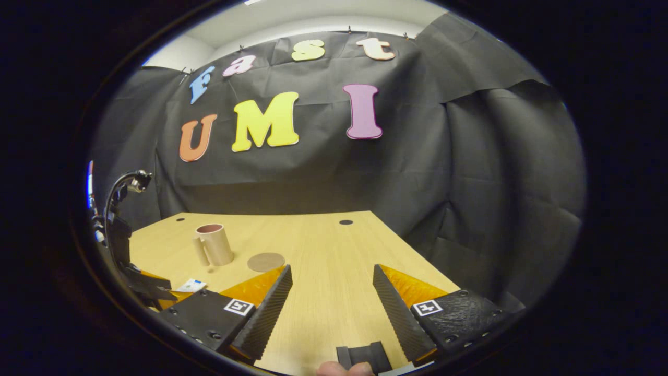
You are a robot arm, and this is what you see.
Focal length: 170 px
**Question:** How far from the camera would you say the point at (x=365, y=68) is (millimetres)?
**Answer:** I'd say 640 mm.

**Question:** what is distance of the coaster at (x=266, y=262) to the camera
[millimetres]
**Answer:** 373 mm from the camera.

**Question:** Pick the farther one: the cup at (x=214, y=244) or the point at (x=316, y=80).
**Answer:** The point at (x=316, y=80), it's more distant.

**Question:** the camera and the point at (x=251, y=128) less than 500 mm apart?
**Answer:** No

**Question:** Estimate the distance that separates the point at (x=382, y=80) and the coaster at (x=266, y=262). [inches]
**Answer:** Roughly 38.1 in in a straight line.

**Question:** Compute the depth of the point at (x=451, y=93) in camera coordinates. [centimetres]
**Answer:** Depth: 52.0 cm.

